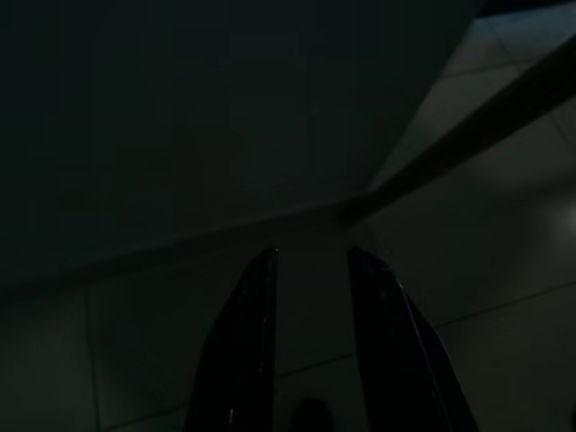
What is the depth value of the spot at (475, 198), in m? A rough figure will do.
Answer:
0.83 m
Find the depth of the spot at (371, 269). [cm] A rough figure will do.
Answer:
9 cm
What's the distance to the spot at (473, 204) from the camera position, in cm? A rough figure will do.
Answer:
83 cm
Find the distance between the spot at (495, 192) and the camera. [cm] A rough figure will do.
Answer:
84 cm
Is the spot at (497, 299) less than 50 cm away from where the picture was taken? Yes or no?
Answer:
No
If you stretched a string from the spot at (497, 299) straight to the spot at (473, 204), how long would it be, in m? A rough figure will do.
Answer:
0.22 m
